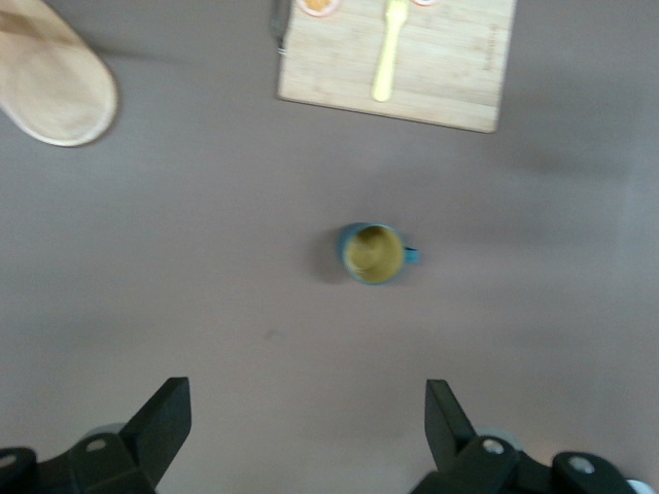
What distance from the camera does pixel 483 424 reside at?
2.247 ft

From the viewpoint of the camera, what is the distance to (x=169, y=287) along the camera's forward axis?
589 millimetres

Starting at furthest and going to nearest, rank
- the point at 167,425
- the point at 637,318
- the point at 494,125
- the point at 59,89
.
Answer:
the point at 637,318
the point at 494,125
the point at 59,89
the point at 167,425

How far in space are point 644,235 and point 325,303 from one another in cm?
56.4

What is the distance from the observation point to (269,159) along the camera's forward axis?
23.07 inches

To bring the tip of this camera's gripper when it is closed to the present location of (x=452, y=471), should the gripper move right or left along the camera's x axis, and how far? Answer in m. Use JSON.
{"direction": "right", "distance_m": 0.038}

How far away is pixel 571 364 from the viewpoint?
69.5 cm

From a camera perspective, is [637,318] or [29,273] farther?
[637,318]

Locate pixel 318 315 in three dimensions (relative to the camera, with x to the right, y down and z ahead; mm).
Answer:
(-22, 100, 624)

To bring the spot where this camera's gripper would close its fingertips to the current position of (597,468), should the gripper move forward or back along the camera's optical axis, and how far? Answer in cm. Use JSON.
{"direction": "back", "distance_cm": 7.1}

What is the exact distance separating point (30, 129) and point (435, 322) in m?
0.65

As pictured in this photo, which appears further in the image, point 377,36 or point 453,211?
point 453,211

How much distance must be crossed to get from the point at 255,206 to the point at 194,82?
7.57 inches

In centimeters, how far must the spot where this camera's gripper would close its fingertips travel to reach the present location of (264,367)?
48.3

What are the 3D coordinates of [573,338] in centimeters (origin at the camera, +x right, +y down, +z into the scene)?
(41.9, 15.1, 69.0)

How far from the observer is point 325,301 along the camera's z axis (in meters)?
0.62

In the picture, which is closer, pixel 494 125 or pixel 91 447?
pixel 91 447

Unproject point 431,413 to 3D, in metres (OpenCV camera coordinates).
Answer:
(0.035, 0.057, 0.141)

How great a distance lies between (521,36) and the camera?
0.61 metres

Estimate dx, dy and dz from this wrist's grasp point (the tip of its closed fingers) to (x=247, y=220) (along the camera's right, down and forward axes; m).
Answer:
(-0.116, -0.108, 0.428)

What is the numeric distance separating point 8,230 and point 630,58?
980 millimetres

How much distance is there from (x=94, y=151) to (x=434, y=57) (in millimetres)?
505

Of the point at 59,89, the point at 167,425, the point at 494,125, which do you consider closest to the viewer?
the point at 167,425

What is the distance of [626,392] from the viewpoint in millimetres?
718

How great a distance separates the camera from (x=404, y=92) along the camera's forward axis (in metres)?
0.58

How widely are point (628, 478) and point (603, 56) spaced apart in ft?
2.46

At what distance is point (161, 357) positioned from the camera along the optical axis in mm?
600
